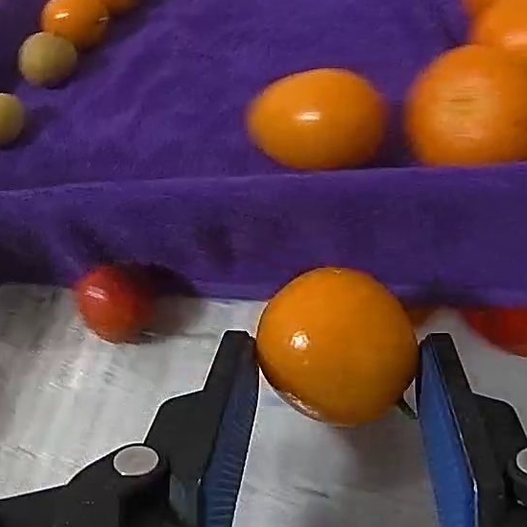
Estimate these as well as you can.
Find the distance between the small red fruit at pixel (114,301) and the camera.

The camera sees the small red fruit at pixel (114,301) at a depth of 6 inches.

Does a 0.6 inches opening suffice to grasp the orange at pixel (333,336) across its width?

No.

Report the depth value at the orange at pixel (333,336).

In camera coordinates, the orange at pixel (333,336) has a depth of 4 inches.

